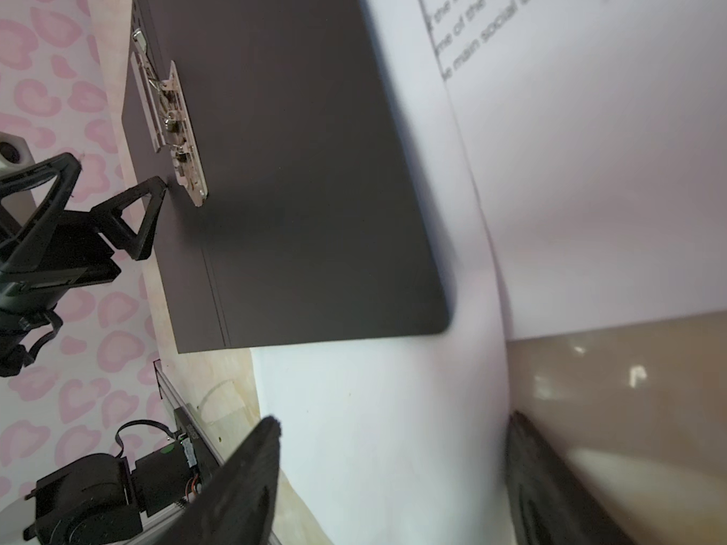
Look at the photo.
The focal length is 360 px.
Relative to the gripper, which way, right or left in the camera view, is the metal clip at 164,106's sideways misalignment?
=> Left.
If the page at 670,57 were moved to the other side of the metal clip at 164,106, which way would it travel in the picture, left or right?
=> Left.
